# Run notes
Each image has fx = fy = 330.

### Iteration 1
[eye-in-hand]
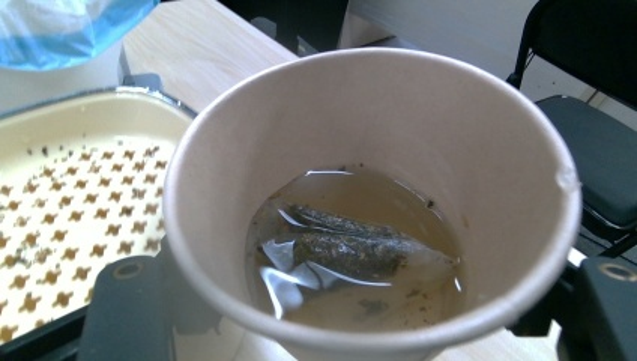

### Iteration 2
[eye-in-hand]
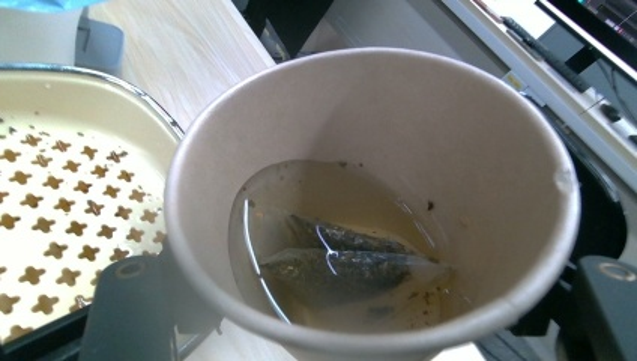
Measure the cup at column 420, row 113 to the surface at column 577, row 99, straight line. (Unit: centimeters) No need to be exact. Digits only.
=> 144
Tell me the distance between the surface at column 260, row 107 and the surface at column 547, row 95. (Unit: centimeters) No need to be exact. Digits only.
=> 144
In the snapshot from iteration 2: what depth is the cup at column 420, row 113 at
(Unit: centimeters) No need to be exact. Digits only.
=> 10
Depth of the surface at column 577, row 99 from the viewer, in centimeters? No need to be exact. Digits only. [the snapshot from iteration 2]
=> 118
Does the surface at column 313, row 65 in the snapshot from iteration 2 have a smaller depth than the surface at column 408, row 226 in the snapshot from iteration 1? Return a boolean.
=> true
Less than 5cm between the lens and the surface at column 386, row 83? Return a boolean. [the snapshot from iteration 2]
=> false
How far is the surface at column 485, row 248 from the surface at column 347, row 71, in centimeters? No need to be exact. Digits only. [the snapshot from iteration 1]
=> 7
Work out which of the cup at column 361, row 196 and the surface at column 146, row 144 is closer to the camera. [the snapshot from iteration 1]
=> cup at column 361, row 196
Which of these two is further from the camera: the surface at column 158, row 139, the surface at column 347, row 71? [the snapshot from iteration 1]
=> surface at column 158, row 139
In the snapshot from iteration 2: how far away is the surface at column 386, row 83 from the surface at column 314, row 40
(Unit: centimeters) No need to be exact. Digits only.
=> 198
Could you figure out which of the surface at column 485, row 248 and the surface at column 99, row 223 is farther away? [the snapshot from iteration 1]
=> surface at column 99, row 223
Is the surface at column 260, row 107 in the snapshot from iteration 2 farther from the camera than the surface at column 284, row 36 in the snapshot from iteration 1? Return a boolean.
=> false
